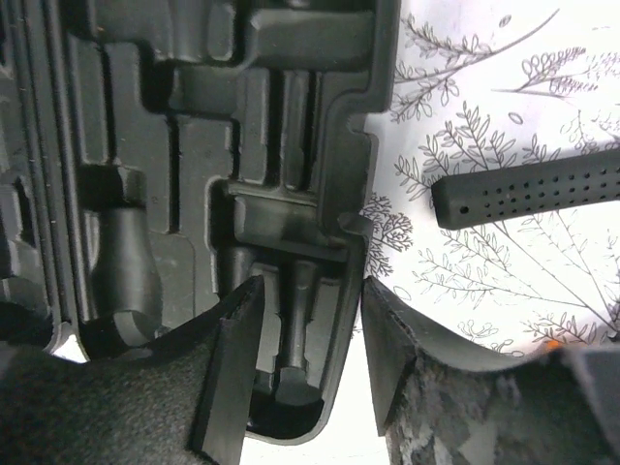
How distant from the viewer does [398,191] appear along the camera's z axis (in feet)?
0.523

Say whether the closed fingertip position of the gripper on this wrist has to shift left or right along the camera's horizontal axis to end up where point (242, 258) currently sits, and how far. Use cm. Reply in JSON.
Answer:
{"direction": "left", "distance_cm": 3.0}

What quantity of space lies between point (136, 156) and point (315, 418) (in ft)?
0.455

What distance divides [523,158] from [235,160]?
0.111 meters

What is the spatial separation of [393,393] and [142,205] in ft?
0.491

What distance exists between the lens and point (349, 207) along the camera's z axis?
0.446 feet

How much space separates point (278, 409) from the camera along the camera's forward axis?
0.182m

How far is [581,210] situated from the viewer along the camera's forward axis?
14.1 centimetres

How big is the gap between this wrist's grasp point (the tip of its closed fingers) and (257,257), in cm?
2.9

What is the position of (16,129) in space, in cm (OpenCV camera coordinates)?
(-15.2, -5.5, 19.1)

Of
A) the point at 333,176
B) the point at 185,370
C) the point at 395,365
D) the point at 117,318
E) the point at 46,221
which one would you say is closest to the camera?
the point at 185,370

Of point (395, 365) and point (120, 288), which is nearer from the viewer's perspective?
point (395, 365)

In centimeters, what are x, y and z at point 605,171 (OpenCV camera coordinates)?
(9.6, -2.1, 12.3)

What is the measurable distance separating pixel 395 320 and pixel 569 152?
9.8cm

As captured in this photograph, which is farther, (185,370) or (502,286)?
(502,286)

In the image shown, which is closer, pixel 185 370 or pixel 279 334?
pixel 185 370

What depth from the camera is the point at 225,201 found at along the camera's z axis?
0.536 feet

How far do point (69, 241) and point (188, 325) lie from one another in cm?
12.7

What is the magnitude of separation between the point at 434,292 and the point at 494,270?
0.026 metres

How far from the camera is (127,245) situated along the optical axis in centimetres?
19.0

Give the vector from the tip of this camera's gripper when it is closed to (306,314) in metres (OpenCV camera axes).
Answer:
(-0.002, 0.014, 0.011)

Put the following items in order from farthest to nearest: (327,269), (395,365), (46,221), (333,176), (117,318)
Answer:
(117,318)
(46,221)
(327,269)
(333,176)
(395,365)

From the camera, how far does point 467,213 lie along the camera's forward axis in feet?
0.455

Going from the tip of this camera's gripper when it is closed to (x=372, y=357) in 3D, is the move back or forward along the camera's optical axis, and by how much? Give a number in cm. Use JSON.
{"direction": "back", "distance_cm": 2.7}

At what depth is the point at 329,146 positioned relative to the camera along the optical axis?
132 mm

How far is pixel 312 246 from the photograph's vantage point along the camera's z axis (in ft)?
0.524

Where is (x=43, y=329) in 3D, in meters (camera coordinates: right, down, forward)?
(-0.162, 0.056, 0.225)
